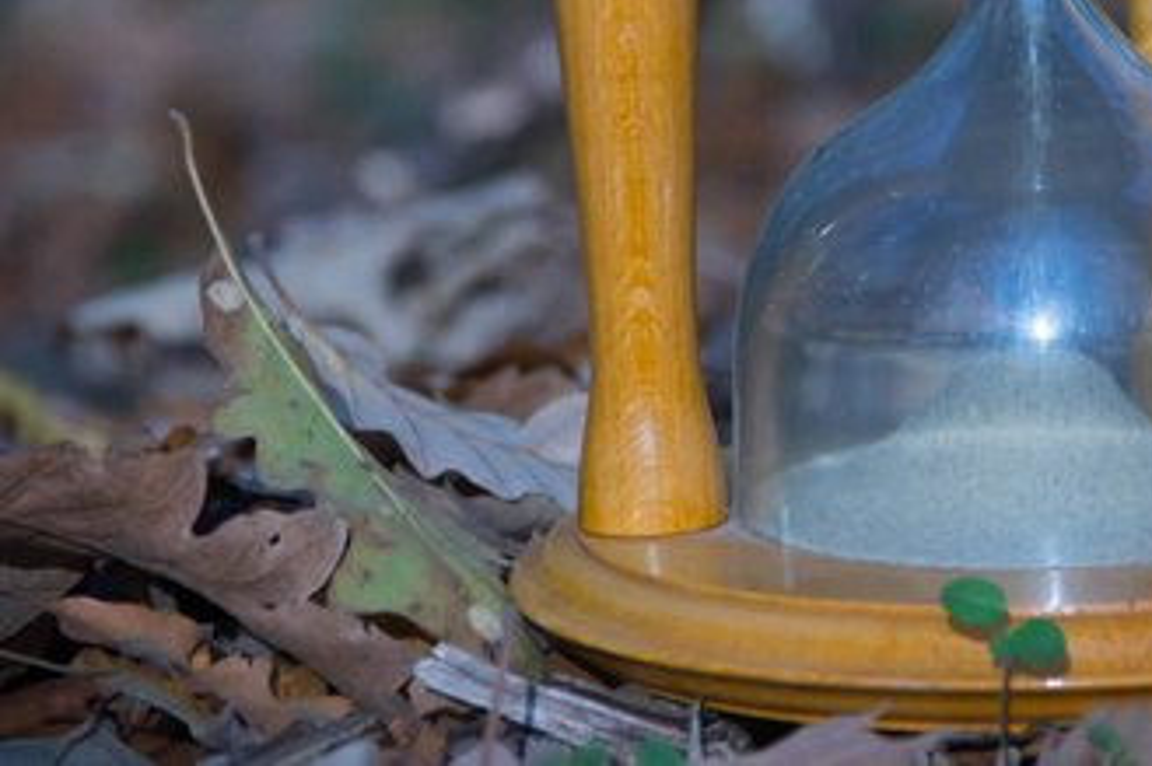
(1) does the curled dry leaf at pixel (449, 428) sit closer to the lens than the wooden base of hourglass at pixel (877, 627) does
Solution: no
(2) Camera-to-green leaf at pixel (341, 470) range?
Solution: 0.492 m
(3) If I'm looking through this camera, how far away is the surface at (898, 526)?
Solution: 0.472 m
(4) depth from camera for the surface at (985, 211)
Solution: 0.483 m
